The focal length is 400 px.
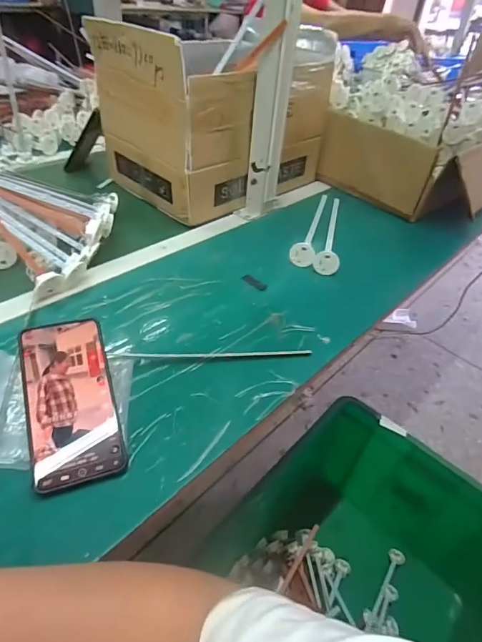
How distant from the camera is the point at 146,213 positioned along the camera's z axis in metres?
0.740

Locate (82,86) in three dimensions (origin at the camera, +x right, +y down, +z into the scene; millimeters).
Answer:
(-389, -575, 981)

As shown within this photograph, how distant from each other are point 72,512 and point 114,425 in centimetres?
7.7

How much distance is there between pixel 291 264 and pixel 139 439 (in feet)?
1.221

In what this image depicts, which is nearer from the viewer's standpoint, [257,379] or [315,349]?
[257,379]

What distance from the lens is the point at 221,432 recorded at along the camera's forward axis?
40.0 centimetres

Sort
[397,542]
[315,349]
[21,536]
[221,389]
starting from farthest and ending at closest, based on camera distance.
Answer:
[397,542]
[315,349]
[221,389]
[21,536]

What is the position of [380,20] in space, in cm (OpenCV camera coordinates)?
(55.5, -119.4, 158.5)

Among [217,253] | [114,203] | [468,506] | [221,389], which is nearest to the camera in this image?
[221,389]

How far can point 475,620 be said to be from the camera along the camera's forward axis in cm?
91.8

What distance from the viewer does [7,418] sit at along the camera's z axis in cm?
37.7

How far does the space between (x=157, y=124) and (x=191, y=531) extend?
97.2cm

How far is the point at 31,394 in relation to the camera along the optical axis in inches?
14.55

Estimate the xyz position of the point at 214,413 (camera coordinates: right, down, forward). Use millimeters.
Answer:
(-27, 97, 417)

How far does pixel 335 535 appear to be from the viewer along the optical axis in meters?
1.149

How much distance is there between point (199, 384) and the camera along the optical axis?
0.443 m

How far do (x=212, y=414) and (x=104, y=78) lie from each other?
2.080ft

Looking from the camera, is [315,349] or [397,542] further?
[397,542]

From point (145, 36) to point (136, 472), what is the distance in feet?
1.972

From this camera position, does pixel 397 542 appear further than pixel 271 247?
Yes

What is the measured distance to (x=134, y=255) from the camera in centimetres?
62.2

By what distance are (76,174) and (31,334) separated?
0.630 m

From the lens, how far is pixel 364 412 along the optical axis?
35.95 inches
